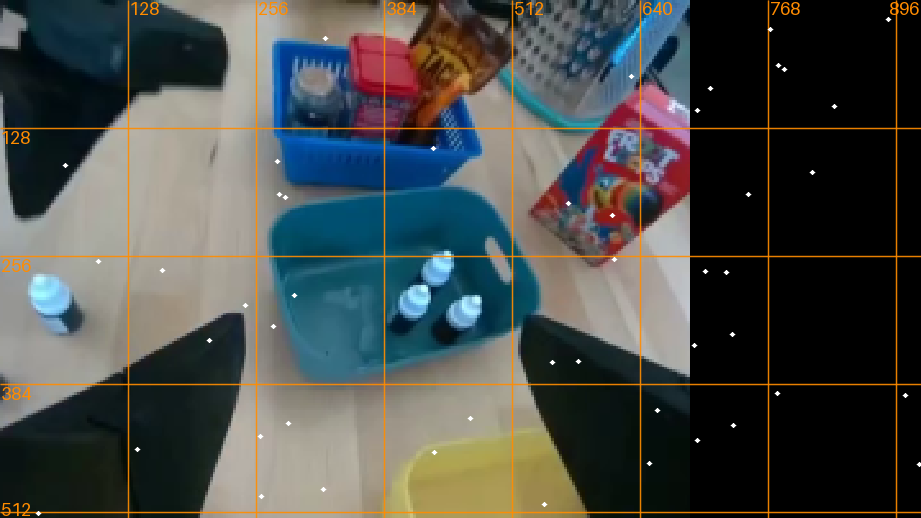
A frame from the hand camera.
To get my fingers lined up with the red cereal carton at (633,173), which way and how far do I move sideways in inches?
right 7.5 inches
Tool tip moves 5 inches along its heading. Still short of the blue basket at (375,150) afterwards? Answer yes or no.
yes
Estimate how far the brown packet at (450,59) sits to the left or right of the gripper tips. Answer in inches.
right 2.7 inches
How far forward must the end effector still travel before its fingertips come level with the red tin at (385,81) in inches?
around 9.6 inches
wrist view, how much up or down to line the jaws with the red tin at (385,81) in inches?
up 2.2 inches
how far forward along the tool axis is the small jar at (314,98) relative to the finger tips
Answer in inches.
around 10.5 inches
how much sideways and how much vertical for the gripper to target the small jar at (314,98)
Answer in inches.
left 1.3 inches / up 1.7 inches
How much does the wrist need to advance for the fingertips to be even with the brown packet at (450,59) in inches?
around 11.1 inches
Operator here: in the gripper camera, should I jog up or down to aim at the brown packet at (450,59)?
up
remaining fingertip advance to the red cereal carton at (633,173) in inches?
around 9.0 inches
